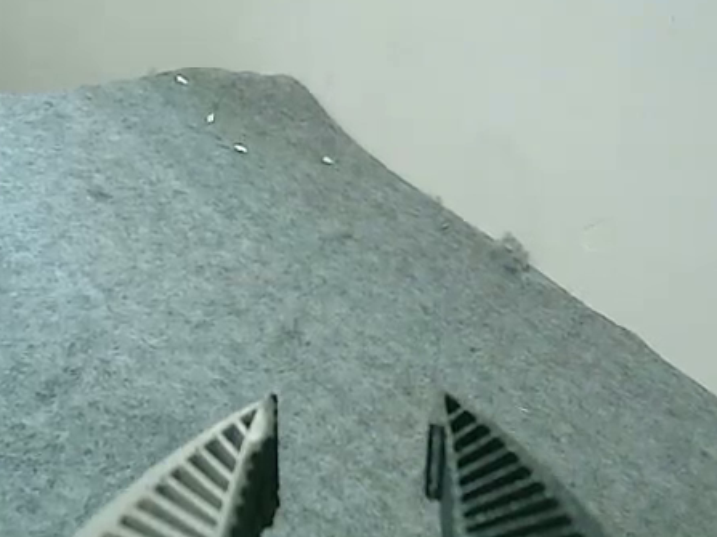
Please determine how far apart point column 55, row 532 and point column 121, row 48 are.
(A) 49.3 cm
(B) 97.6 cm
(C) 69.3 cm
(A)
For this image, determine the depth of point column 121, row 48.
(A) 62.3 cm
(B) 28.7 cm
(C) 13.2 cm
(D) 6.1 cm
(A)
Relative to the camera, is point column 55, row 532 farther off than point column 90, row 154?
(A) Yes
(B) No
(B)
what is distance of point column 182, row 403 to the camera
(A) 16.0 cm
(B) 9.3 cm
(C) 5.4 cm
(D) 27.6 cm
(D)
How far does point column 703, row 37 lie from the point of view of this shot?
(A) 66.3 cm
(B) 104.9 cm
(C) 26.5 cm
(D) 41.9 cm
(D)
Under 30 cm from the camera, point column 286, row 101?
(A) Yes
(B) No
(B)
